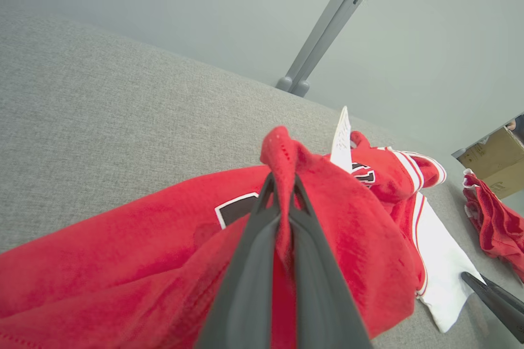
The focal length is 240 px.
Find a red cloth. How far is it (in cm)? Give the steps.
Position in the image: (509, 241)
Edges: (482, 248), (514, 212)
Size in pixels = sqrt((514 - 482)^2 + (248 - 212)^2) = 48 px
Actual size ≈ 6.4 cm
Distance from the camera = focal length * actual size / size in pixels = 240 * 6.4 / 48 = 32.0 cm
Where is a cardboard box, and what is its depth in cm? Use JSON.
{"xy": [514, 163], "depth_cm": 82.2}
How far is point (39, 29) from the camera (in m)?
0.200
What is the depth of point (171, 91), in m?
0.235
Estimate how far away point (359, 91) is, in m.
0.661
